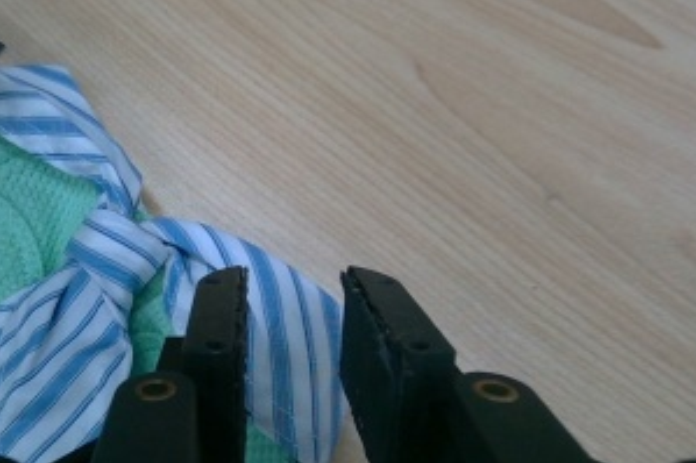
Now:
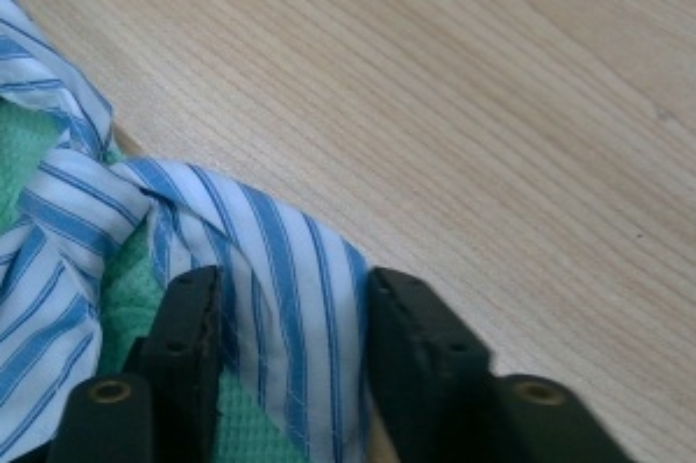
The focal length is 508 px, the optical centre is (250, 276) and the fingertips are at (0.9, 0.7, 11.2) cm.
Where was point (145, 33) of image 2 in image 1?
[153, 122]
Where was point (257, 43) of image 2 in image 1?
[241, 132]
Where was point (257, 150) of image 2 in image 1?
[239, 215]
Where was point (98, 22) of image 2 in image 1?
[116, 112]
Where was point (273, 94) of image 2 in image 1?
[253, 172]
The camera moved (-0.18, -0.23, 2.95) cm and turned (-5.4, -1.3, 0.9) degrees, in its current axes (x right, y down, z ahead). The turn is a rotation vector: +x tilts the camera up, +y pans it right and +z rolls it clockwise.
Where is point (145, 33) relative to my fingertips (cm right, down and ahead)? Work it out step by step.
In image 1: (153, 122)
Lens distortion: small
Corrected for the turn = (153, 122) rotated by (5.4, 1.3, -0.9) degrees = (159, 70)
Parallax in y = 70 - 33 = 37 px
Pixels from centre = 70 - 276 = -206 px
Depth = (focal length * move down - pixels from centre * move ahead) / parallax = (508 * (-0.23) - (-206) * 2.95) / 37 = (-116.84 - (-607.7)) / 37 = 490.86 / 37 = 13.3 cm
Right of the camera = (x - centre x) * depth / focal length = (145 - 250) * 13.3 / 508 = -2.7 cm
Down from the camera = (y - centre y) * depth / focal length = (33 - 276) * 13.3 / 508 = -6.4 cm
From the fingertips = (right, down, depth) - fingertips = (-2.7, -6.4, 13.3) - (0.9, 0.7, 11.2) = (-3.6, -7.1, 2.1) cm
Is that point where the fingertips would close? no
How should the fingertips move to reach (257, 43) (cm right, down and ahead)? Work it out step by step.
In image 1: (241, 132)
Lens distortion: small
Corrected for the turn = (241, 132) rotated by (5.4, 1.3, -0.9) degrees = (250, 79)
Parallax in y = 79 - 43 = 36 px
Pixels from centre = 79 - 276 = -197 px
Depth = (focal length * move down - pixels from centre * move ahead) / parallax = (508 * (-0.23) - (-197) * 2.95) / 36 = (-116.84 - (-581.15)) / 36 = 464.31 / 36 = 12.9 cm
Right of the camera = (x - centre x) * depth / focal length = (257 - 250) * 12.9 / 508 = 0.2 cm
Down from the camera = (y - centre y) * depth / focal length = (43 - 276) * 12.9 / 508 = -5.9 cm
From the fingertips = (right, down, depth) - fingertips = (0.2, -5.9, 12.9) - (0.9, 0.7, 11.2) = (-0.7, -6.6, 1.7) cm
Is that point where the fingertips would close? no
